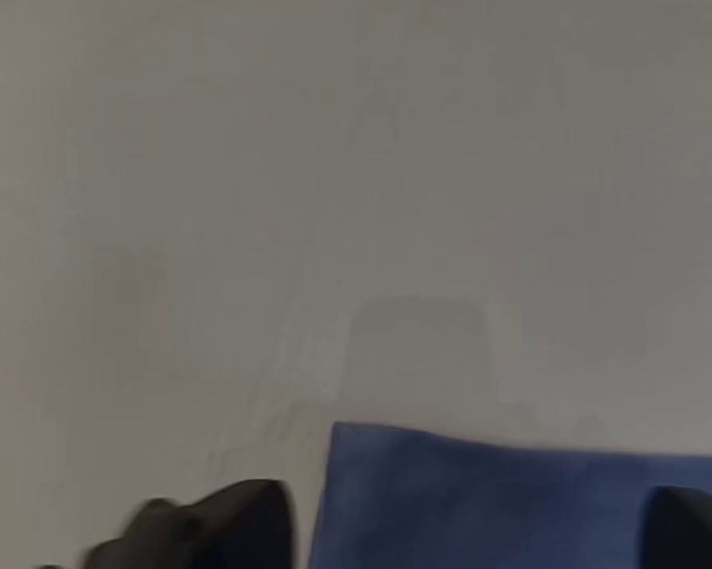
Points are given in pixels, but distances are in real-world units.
The direct distance between point 504,292 and point 386,6 works out to 0.208 m.
The distance of point 665,11 from point 655,138 is about 0.179 m.
Seen from the camera, point 665,11 lies at a depth of 0.248 m.
From the lens, point 386,6 is about 0.251 m away.
